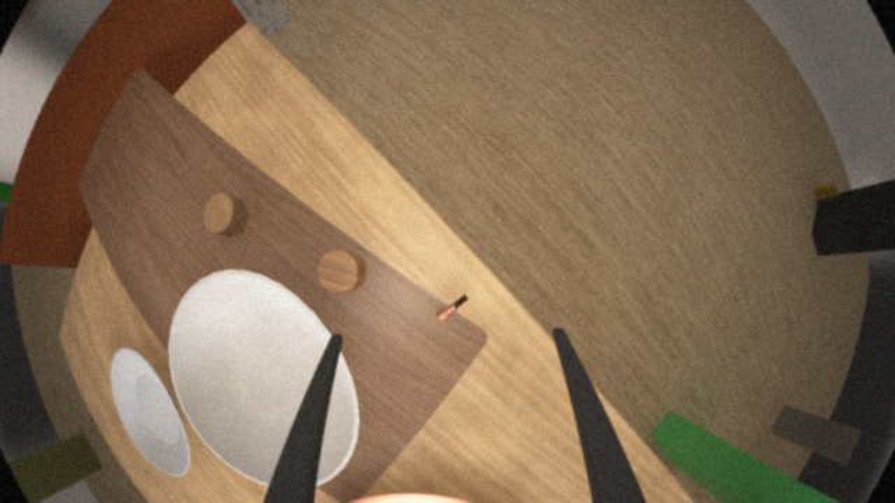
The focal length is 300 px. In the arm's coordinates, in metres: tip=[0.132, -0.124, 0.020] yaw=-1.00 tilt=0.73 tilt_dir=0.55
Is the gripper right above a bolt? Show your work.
Bolt: at (450, 309)
Going straight down, the gripper lands at: (444, 309)
Offset right in the picture ≈ 0.004 m
Offset up in the picture ≈ 0.001 m
Picture right, in the arm's axes = (cos(yaw), sin(yaw)) = (cos(-1.00), sin(-1.00)) = (0.540, -0.841)
Picture up, in the arm's axes = (-sin(yaw), cos(yaw)) = (0.841, 0.540)
Move = offset right × picture right + offset up × picture up = 0.004 × (0.540, -0.841) + 0.001 × (0.841, 0.540) = (0.003, -0.003) m
Target = tip + move = (0.132, -0.124) + (0.003, -0.003) = (0.135, -0.127) m
Length of the move = √(0.003² + (-0.003)²) = 0.004 m
Lined up (within 0.02 m)? 0.004 < 0.02, so yes
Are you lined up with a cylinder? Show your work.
Cylinder: at (341, 271)
Going straight down, the gripper lands at: (444, 309)
Offset right in the picture ≈ -0.066 m
Offset up in the picture ≈ 0.028 m
Picture right, in the arm's axes = (cos(yaw), sin(yaw)) = (cos(-1.00), sin(-1.00)) = (0.540, -0.841)
Picture up, in the arm's axes = (-sin(yaw), cos(yaw)) = (0.841, 0.540)
Move = offset right × picture right + offset up × picture up = -0.066 × (0.540, -0.841) + 0.028 × (0.841, 0.540) = (-0.012, 0.071) m
Target = tip + move = (0.132, -0.124) + (-0.012, 0.071) = (0.120, -0.053) m
Length of the move = √((-0.012)² + 0.071²) = 0.072 m
Lined up (within 0.02 m)? 0.072 ≥ 0.02, so no
